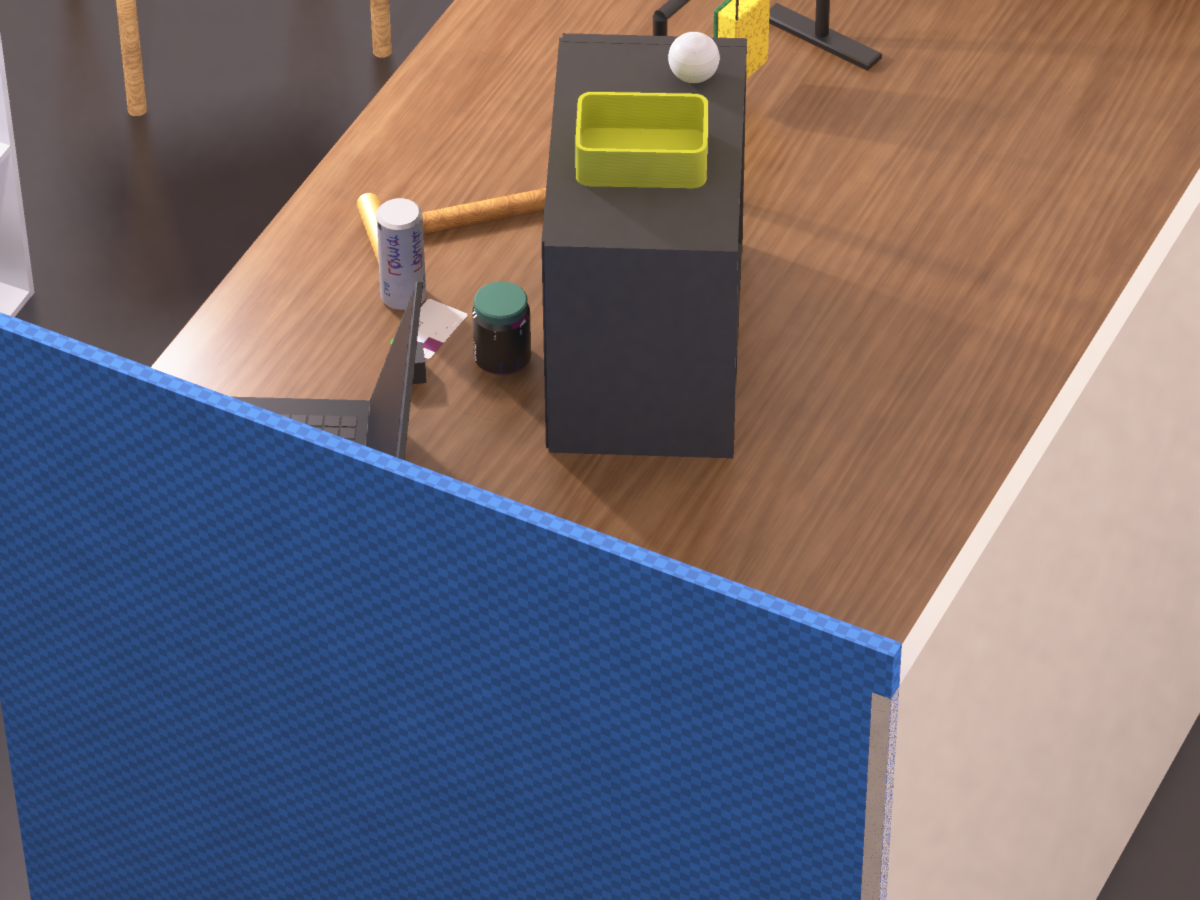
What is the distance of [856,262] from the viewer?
5.31m

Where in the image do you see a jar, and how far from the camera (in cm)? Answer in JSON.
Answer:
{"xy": [501, 328], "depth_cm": 512.5}

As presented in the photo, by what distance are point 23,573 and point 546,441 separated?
1.981ft

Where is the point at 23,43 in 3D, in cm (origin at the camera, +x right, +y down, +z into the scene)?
(-86.4, -60.9, 679.3)

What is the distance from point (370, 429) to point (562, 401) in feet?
0.72

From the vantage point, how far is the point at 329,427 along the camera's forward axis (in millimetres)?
5108

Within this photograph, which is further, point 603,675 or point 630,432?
point 630,432

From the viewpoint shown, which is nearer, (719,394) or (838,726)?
(838,726)

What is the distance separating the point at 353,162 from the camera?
5.44 m

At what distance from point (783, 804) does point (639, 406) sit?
2.034 ft

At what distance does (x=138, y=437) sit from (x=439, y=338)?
61.5 centimetres

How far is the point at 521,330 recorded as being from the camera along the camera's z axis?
16.854 feet

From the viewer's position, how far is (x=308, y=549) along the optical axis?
15.370ft

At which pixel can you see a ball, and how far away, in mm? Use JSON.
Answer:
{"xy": [693, 57], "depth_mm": 5014}

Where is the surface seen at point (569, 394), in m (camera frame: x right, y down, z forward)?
(-0.034, -0.062, 5.027)

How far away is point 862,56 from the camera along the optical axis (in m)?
5.55

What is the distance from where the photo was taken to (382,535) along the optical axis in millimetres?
4610

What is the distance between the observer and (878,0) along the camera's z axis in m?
5.64
